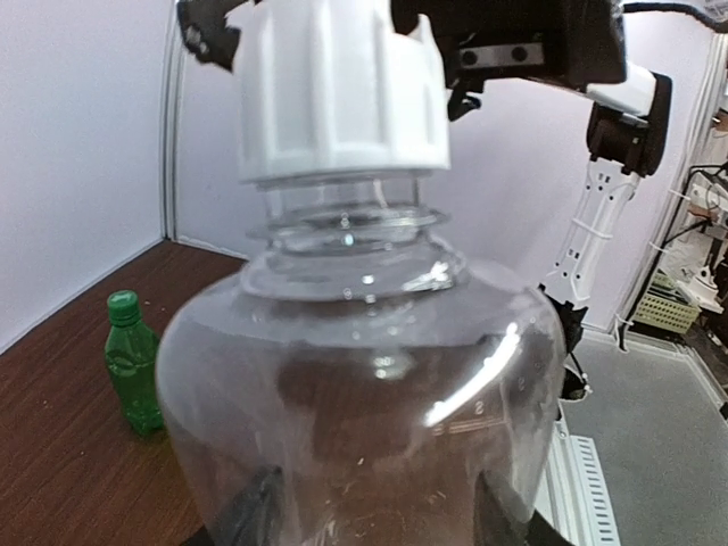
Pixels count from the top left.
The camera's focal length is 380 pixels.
nearer item, the spot at 83,530 vs the spot at 542,526:
the spot at 542,526
lens-to-spot at 455,138 distance:
61 cm
the spot at 549,494 / the spot at 83,530 distance:
48 cm
distance from the spot at 542,526 to the spot at 455,138:
64 cm
